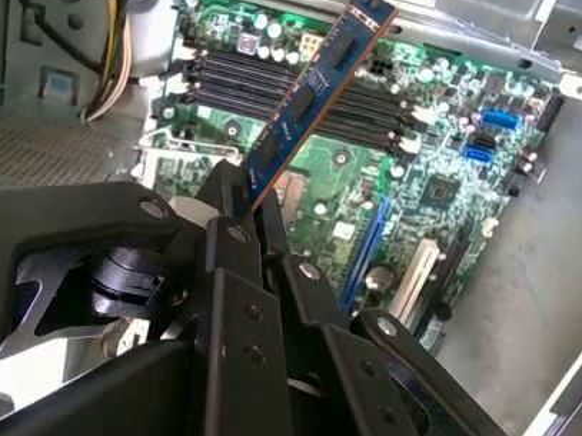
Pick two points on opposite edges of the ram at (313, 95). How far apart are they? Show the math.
Real span ≈ 5.6 cm
Opposite edges: (249, 190), (378, 0)
Apparent span = √((378 - 249)² + (190 - 0)²) = 230 px
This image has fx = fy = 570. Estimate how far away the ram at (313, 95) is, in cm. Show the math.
Distance from the camera = focal length × real span / apparent span = 570 × 5.6 / 230 = 13.9 cm
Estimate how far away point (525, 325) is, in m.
0.34
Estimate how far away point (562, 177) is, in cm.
33.6
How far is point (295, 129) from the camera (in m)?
0.14
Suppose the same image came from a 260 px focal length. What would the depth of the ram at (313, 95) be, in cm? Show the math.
Distance from the camera = focal length × real span / apparent span = 260 × 5.6 / 230 = 6.3 cm
